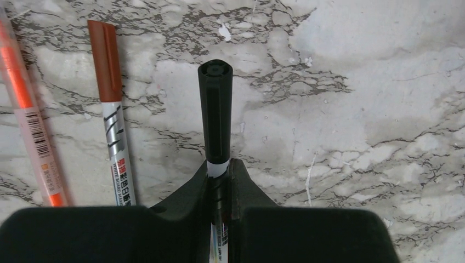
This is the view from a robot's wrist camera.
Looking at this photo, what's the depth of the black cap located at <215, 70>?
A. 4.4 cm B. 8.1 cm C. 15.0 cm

B.

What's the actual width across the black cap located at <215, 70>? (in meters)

0.011 m.

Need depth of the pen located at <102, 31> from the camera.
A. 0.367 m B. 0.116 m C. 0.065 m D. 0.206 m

B.

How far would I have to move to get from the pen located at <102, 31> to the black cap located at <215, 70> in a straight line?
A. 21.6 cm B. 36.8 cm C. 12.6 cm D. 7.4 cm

D.

